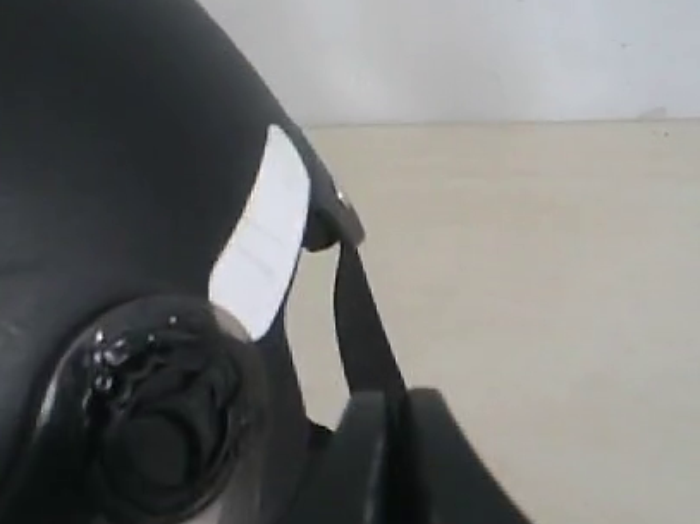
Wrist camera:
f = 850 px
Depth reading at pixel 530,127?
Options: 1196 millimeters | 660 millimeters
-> 660 millimeters
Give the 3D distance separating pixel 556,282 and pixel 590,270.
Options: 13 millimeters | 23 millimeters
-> 23 millimeters
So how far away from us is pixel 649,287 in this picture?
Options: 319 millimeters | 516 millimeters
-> 516 millimeters
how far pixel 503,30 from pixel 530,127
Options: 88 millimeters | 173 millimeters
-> 88 millimeters
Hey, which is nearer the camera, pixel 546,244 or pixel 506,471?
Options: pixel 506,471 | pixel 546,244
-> pixel 506,471
